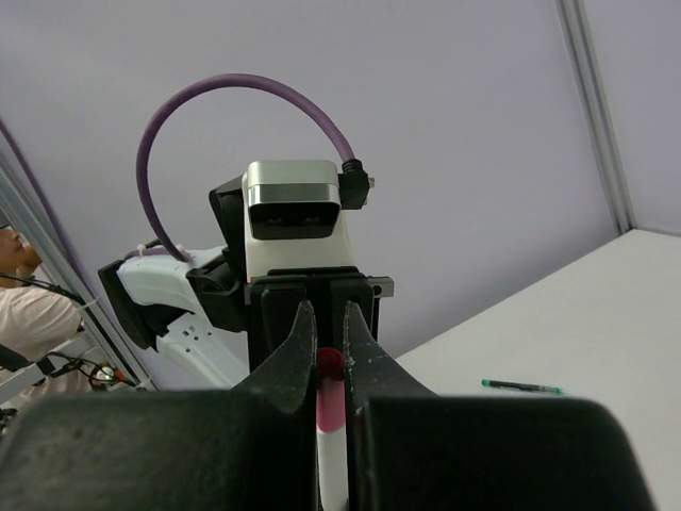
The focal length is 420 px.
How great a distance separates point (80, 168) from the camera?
66.0cm

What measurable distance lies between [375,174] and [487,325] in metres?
0.348

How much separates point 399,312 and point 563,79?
56.0 cm

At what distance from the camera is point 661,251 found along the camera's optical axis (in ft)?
2.435

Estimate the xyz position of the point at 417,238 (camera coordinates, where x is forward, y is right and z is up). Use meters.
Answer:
(0.822, 0.155, 0.035)

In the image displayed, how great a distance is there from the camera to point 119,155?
2.193ft

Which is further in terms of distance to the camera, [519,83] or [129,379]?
[519,83]

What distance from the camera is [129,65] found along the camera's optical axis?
25.22 inches

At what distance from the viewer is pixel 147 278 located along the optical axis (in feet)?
1.428

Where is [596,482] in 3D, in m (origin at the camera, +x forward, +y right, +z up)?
(0.031, 0.019, -0.017)

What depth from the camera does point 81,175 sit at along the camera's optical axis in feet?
2.173

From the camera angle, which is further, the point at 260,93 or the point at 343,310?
the point at 260,93

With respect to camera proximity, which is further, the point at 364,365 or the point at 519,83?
the point at 519,83

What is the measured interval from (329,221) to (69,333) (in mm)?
674

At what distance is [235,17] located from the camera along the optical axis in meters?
0.661

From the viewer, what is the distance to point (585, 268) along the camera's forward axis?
795mm

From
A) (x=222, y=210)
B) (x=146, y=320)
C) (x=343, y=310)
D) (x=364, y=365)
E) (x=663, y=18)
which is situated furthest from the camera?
(x=663, y=18)

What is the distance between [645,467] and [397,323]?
479 mm

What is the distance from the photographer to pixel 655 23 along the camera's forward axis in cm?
65.8

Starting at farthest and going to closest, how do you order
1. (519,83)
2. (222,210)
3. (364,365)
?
(519,83) > (222,210) > (364,365)

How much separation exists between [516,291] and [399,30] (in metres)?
0.572

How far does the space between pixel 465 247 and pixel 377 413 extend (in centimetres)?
84.7

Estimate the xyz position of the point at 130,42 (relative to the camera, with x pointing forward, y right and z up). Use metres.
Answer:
(0.633, -0.320, 0.330)
